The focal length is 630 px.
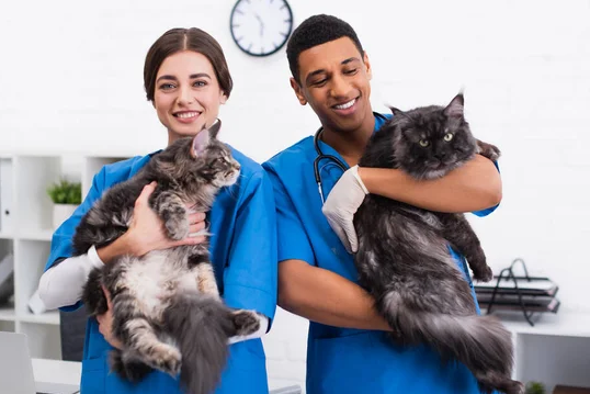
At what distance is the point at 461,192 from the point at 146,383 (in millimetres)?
835

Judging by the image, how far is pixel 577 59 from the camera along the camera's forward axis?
119 inches

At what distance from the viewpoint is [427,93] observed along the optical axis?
3312mm

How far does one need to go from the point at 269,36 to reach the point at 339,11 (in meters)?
0.44

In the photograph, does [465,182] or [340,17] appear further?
[340,17]

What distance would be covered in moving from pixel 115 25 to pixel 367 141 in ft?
9.32

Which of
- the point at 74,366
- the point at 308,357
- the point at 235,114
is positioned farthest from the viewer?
the point at 235,114

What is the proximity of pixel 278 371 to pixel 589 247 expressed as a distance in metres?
1.83

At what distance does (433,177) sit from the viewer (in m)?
1.46

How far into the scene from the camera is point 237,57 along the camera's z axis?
3714mm

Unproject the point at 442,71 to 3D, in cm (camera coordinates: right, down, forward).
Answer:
(77, -65, 327)

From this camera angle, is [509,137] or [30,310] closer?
[509,137]

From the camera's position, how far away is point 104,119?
4044 mm

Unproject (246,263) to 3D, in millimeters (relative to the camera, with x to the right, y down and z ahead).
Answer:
(-113, 155, 1455)

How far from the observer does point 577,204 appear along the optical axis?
10.1 ft

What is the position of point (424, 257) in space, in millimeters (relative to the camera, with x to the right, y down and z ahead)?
(303, 140, 1457)

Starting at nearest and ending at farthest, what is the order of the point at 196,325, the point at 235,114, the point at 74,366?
the point at 196,325 < the point at 74,366 < the point at 235,114

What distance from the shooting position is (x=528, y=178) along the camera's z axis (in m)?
3.15

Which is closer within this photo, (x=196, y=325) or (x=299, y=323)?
(x=196, y=325)

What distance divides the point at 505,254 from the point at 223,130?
1738mm

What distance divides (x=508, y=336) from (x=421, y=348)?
0.20 m

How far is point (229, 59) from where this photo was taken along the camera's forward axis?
12.3 ft

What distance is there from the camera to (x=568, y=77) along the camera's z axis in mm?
3048
